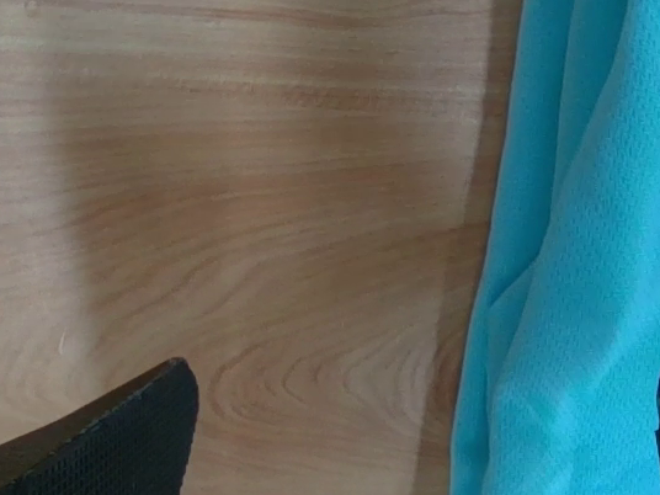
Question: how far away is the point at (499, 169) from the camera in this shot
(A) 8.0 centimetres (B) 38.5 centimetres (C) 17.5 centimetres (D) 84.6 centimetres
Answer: (C) 17.5 centimetres

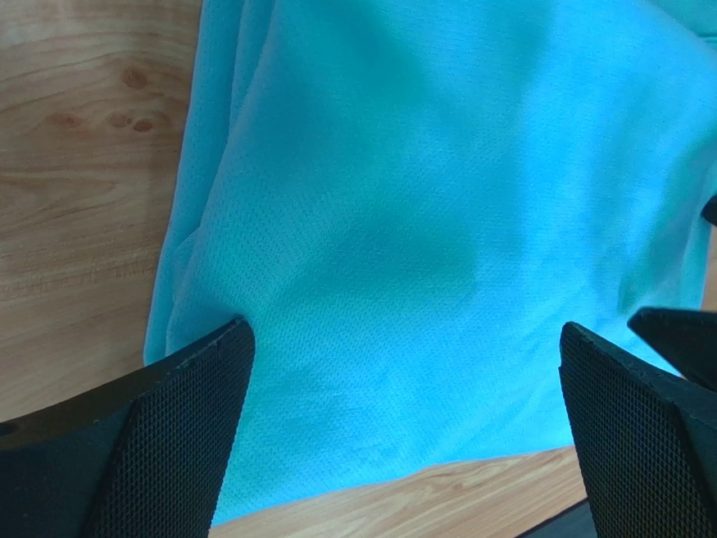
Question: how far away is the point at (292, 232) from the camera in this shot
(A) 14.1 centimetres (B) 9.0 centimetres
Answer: (A) 14.1 centimetres

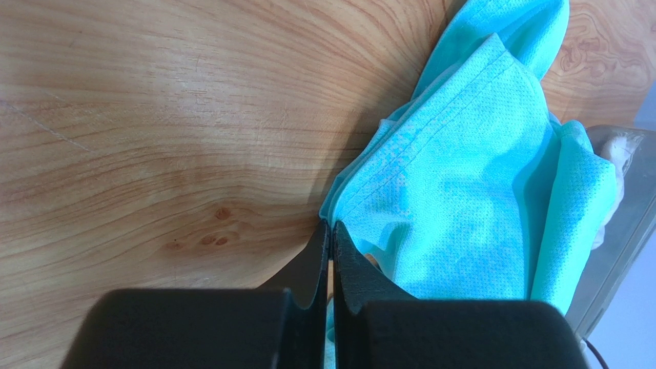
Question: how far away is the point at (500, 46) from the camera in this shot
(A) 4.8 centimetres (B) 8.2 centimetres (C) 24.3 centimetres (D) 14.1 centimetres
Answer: (D) 14.1 centimetres

